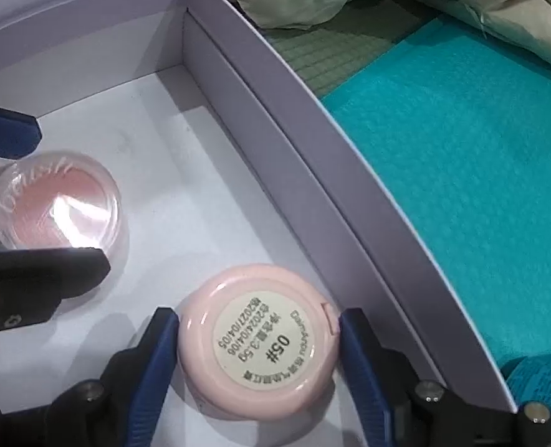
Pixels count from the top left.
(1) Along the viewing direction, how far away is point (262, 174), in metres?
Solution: I'd say 0.161 metres.
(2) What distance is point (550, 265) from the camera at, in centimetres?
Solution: About 19.0 centimetres from the camera.
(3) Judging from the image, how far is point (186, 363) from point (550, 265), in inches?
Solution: Roughly 8.4 inches.
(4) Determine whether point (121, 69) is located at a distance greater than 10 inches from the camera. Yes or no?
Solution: no
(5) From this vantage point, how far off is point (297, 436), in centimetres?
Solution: Looks like 12.5 centimetres.
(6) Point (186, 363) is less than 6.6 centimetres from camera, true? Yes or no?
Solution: no
